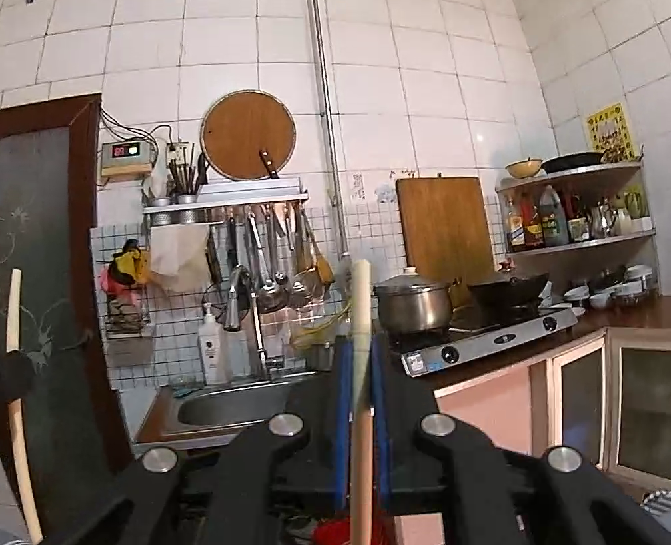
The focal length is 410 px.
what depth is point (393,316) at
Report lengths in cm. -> Somewhere near 127.6 cm.
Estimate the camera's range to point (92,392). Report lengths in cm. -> Depth: 130.3 cm.
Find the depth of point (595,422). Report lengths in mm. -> Close to 1247 mm.
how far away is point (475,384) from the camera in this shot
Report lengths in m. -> 1.068 m from the camera.
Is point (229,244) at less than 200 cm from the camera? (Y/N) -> Y.
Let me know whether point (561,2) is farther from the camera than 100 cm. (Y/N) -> Y.
